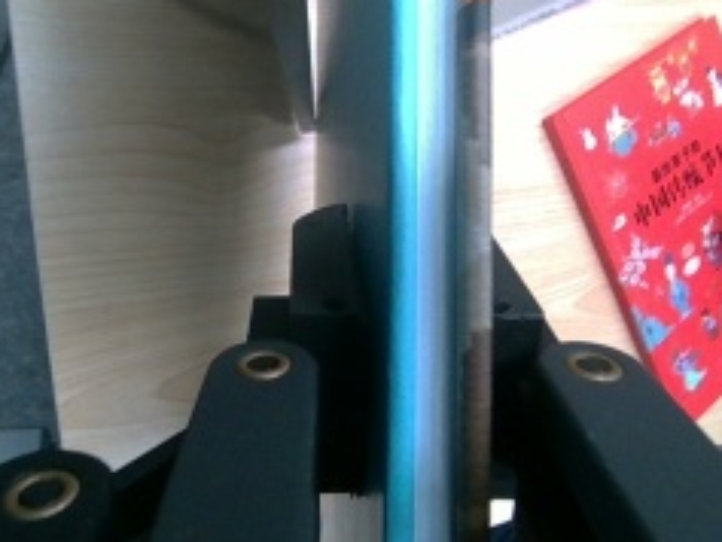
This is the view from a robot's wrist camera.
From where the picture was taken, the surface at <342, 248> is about 101 millimeters away.
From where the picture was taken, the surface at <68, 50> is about 296 millimeters away.
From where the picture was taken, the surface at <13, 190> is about 847 millimeters away.
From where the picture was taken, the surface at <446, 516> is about 71 millimeters away.
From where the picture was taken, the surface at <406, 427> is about 71 millimeters away.
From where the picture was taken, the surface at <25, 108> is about 288 millimeters away.
